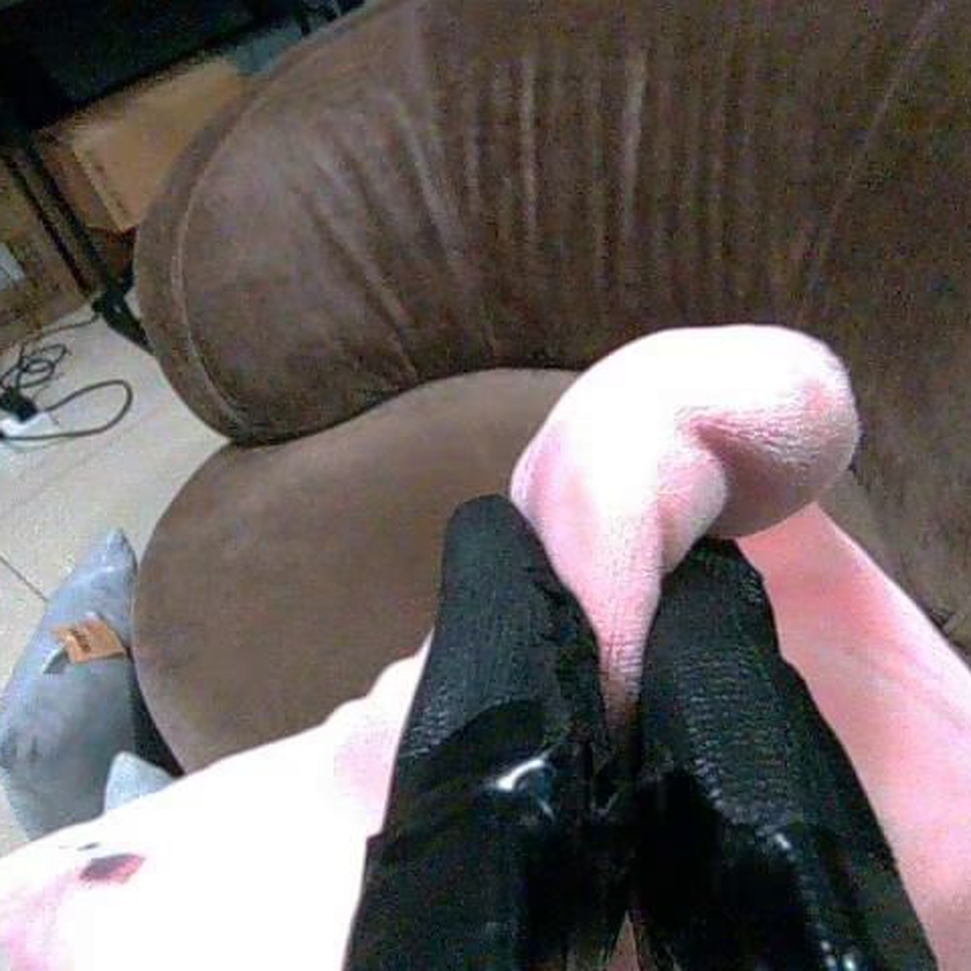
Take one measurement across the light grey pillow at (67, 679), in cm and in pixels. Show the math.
Real size ~ 10.6 cm
Edges: (22, 657), (138, 715)
Size in the image = sqrt((138 - 22)**2 + (715 - 657)**2) = 130 px
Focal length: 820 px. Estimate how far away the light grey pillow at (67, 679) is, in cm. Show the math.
Depth = focal length * real size / size in the image = 820 * 10.6 / 130 = 66.9 cm
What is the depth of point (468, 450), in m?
0.74
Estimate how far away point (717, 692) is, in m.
0.06
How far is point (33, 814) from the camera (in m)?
0.66
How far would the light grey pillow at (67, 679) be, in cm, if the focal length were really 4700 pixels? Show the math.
Depth = focal length * real size / size in the image = 4700 * 10.6 / 130 = 383.2 cm
